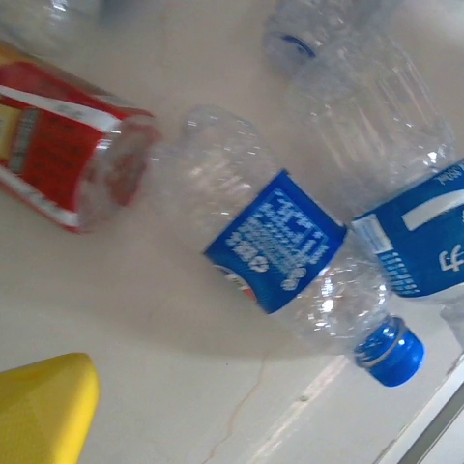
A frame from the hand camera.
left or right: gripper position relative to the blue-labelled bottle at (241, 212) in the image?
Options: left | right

right

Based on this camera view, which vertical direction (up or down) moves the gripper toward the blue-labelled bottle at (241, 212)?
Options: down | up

up

